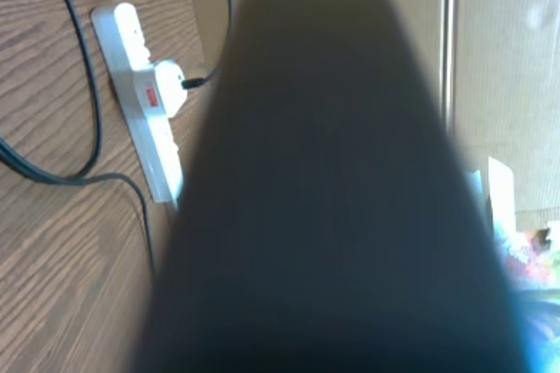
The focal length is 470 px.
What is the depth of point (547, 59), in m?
0.86
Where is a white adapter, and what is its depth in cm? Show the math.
Pixel: (146, 82)
Edges: (123, 110), (184, 89)
Size in pixels = √((184 − 123)² + (110 − 89)²) = 65 px
Real size ≈ 6.4 cm
Depth = focal length × real size / size in pixels = 470 × 6.4 / 65 = 46.3 cm
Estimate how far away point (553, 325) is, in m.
1.21
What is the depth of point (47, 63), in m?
0.35
